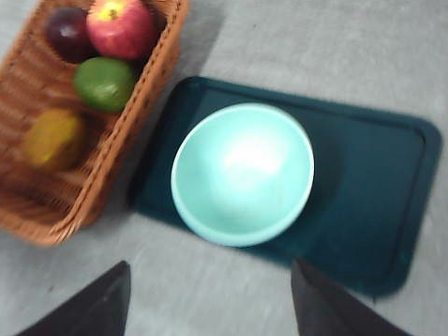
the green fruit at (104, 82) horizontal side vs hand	left
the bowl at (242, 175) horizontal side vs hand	right
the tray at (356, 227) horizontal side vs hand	right
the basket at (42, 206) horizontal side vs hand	left
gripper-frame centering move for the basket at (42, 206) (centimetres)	17.6 left; 12.4 down
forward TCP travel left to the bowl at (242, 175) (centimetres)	27.0
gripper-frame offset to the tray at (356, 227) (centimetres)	12.5 right; 10.2 down; 21.4 forward
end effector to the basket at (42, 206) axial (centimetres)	30.1
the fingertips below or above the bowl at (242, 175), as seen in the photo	below
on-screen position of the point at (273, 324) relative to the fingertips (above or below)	below
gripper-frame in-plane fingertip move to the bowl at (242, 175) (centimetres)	3.1 right; 7.7 down
